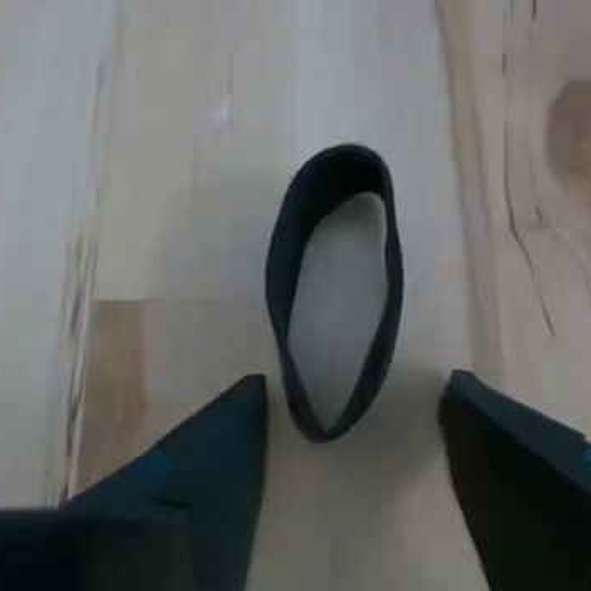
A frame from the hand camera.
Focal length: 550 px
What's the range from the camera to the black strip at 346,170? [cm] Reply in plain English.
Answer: About 11.8 centimetres from the camera.
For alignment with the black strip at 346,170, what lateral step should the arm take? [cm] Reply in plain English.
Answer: Best guess: 0.3 centimetres to the left.
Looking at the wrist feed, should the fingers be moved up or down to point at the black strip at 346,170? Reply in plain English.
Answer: Shift up, then it points at the black strip at 346,170.
